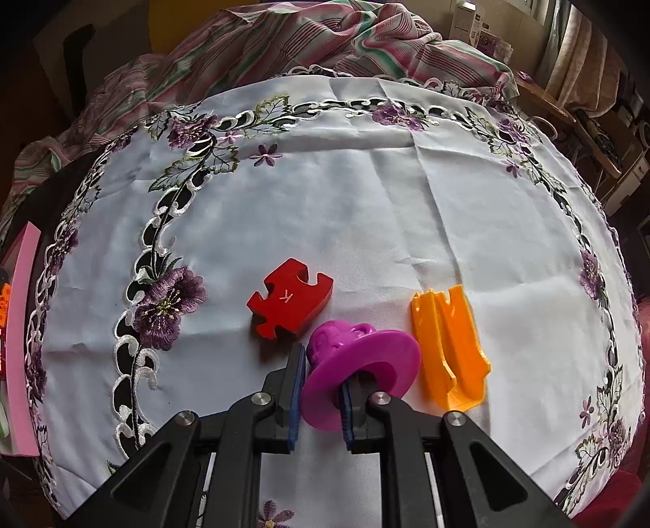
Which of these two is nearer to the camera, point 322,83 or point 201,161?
point 201,161

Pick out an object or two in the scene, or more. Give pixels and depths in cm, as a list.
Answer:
- orange chute [449, 345]: 12.4 cm
- magenta hat-shaped toy [362, 362]: 9.1 cm

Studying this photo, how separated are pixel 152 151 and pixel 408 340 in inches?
12.17

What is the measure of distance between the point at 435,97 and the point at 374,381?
346 millimetres

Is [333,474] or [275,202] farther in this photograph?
[275,202]

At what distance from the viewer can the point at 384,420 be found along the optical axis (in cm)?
7.1

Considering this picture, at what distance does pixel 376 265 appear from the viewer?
0.503 ft

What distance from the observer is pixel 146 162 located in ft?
0.662

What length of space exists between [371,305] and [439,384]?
0.060 metres

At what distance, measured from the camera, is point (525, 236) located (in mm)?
163

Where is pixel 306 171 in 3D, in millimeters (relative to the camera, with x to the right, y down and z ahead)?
(-10, -91, 186)

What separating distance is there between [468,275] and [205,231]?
188 mm

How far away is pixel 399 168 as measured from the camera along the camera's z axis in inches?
7.36

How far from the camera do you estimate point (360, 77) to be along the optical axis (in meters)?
0.251

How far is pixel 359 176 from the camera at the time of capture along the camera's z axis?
0.184m

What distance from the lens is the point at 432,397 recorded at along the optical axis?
0.392 feet

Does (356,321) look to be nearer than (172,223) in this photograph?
Yes

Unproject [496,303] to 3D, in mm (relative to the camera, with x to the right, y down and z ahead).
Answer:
(122, 13, 140)
